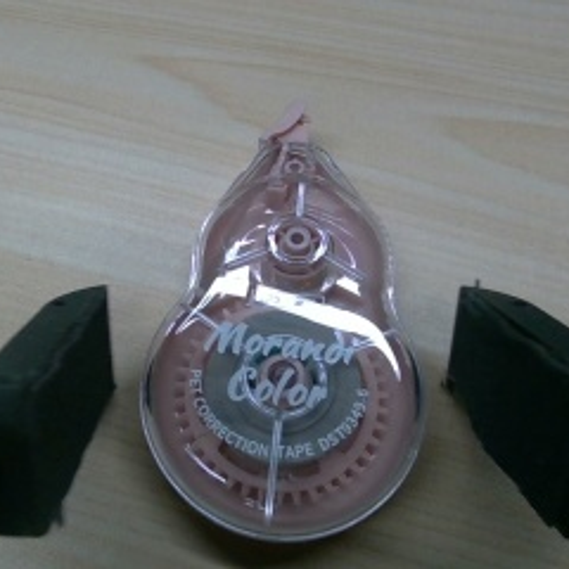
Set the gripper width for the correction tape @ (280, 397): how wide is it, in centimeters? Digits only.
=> 5.0
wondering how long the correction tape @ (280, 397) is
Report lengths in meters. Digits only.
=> 0.073
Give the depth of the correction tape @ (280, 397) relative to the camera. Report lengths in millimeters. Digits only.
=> 92
